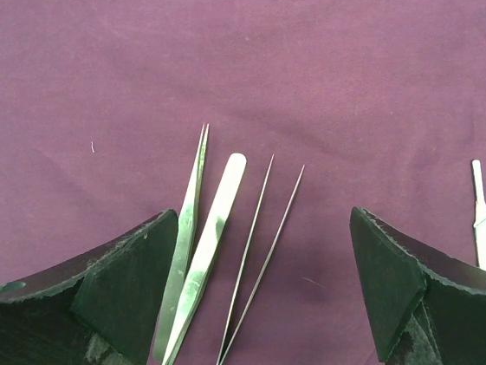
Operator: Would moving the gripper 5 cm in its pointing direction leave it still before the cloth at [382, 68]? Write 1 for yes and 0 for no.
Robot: 1
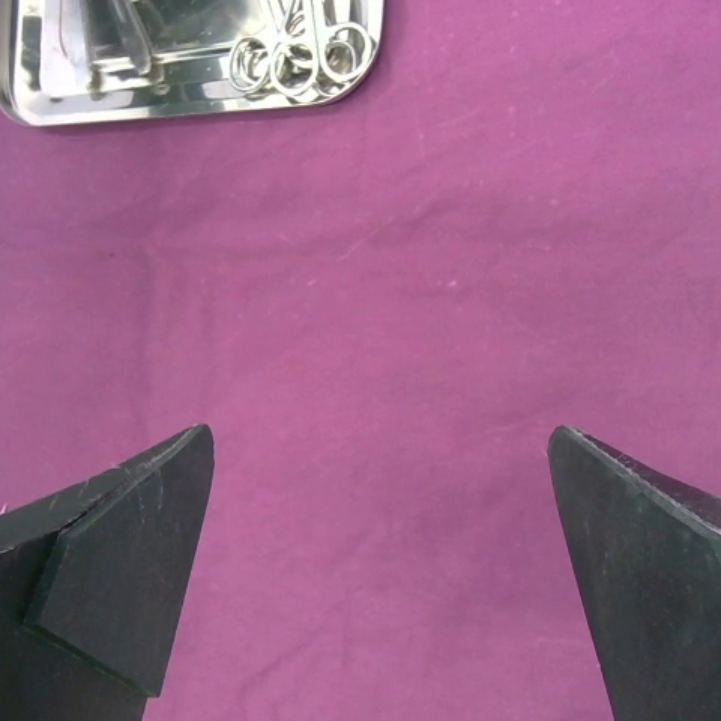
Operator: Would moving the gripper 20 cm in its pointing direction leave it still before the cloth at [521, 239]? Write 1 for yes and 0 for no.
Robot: 0
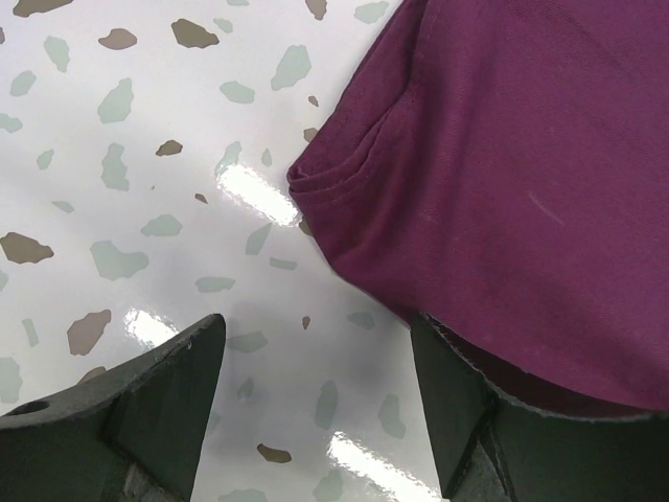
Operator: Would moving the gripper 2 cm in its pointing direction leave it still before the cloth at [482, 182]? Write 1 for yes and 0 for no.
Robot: 1
